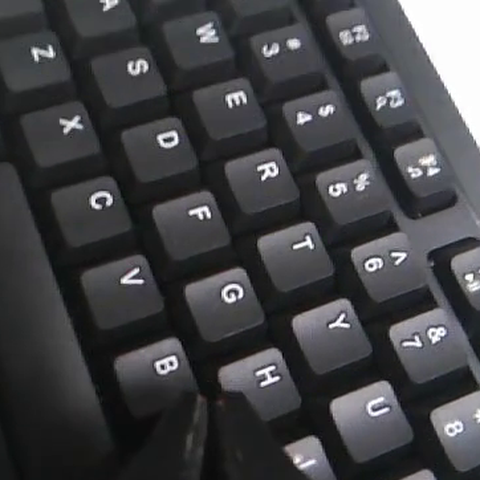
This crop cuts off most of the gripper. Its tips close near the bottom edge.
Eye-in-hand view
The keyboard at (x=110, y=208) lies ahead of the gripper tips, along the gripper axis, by 3.5cm.
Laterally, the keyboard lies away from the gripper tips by 2.0cm to the left.
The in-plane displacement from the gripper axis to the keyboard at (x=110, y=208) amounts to 2.0cm to the left and 4.2cm up.
